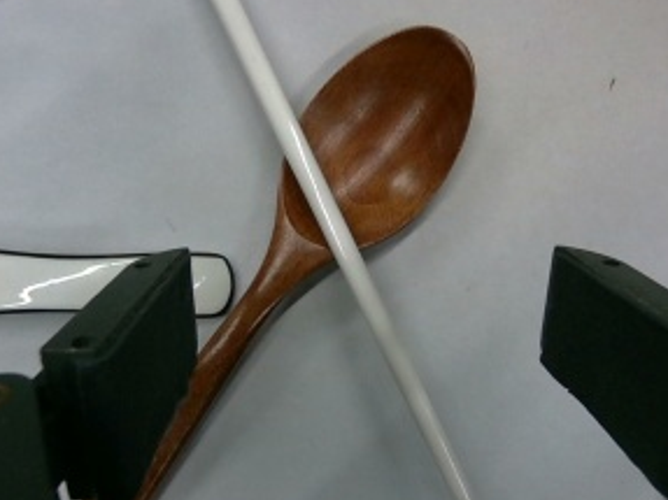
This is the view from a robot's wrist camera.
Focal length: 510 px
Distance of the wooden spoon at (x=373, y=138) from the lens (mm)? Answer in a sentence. The wooden spoon at (x=373, y=138) lies at roughly 131 mm from the camera.
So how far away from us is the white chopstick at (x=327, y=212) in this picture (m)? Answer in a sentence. The depth of the white chopstick at (x=327, y=212) is 0.129 m.
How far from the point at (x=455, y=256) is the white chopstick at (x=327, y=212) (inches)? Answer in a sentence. The Euclidean distance from the white chopstick at (x=327, y=212) to the point at (x=455, y=256) measures 1.7 in.
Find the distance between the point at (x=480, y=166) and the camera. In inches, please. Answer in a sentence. The camera is separated from the point at (x=480, y=166) by 5.8 in.
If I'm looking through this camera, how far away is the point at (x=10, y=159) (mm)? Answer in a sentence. The distance between the lens and the point at (x=10, y=159) is 137 mm.
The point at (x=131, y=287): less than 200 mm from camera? Yep
